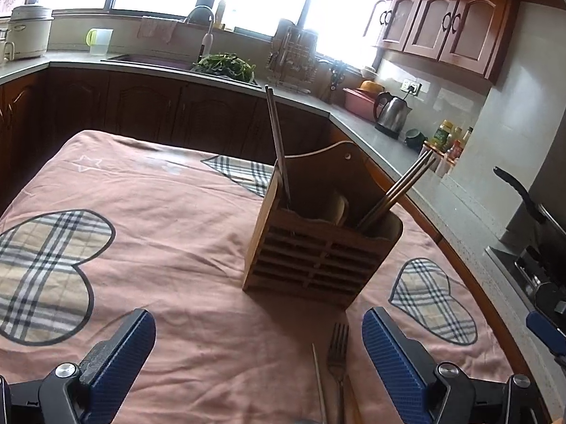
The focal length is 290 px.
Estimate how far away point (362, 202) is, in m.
0.33
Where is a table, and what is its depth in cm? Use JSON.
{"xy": [175, 214], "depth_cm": 40.4}
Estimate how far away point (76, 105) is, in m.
1.11
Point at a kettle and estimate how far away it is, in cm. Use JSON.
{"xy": [391, 112], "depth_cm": 134.9}
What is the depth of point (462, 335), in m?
0.36
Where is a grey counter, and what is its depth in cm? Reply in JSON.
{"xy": [33, 63], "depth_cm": 89.3}
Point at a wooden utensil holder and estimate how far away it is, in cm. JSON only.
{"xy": [320, 247], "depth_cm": 29.8}
